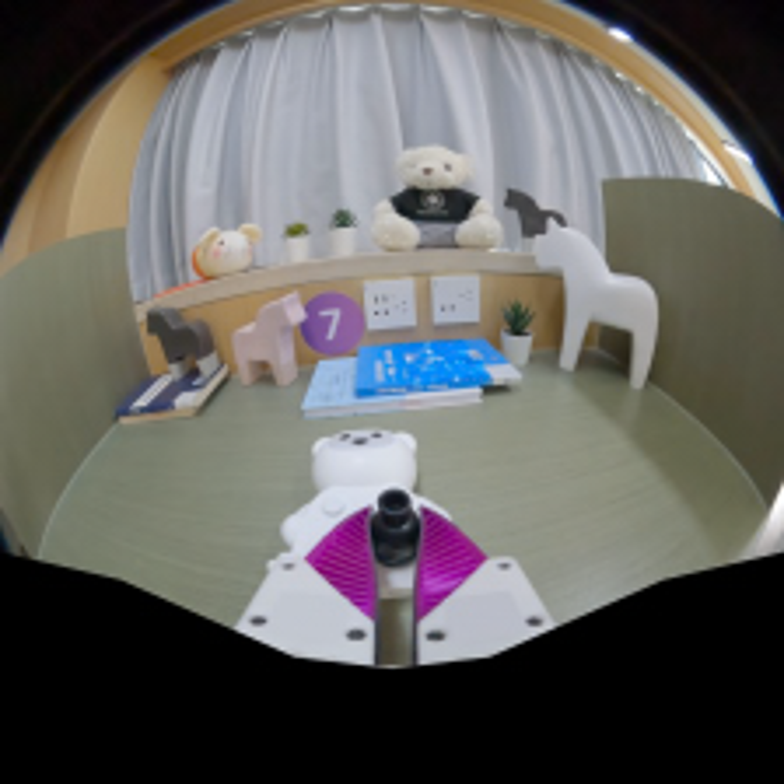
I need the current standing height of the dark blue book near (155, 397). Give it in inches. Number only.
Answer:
1.3
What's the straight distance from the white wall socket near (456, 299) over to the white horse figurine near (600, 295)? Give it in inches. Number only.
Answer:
10.0
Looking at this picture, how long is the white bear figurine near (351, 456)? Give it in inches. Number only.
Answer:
3.2
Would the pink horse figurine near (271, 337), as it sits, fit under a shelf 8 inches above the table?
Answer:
yes
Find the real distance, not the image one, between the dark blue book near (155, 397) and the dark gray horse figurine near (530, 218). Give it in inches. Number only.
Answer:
32.1
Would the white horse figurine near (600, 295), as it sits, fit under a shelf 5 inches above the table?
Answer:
no
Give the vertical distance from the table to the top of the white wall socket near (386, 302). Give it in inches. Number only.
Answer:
5.7
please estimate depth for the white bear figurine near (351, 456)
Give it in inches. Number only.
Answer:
9.0
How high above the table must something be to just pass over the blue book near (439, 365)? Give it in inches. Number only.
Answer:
1.3
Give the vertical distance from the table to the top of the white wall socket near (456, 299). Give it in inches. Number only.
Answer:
5.7
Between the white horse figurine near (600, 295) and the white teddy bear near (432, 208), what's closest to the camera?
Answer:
white horse figurine
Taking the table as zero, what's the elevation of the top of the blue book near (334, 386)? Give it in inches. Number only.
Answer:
0.7
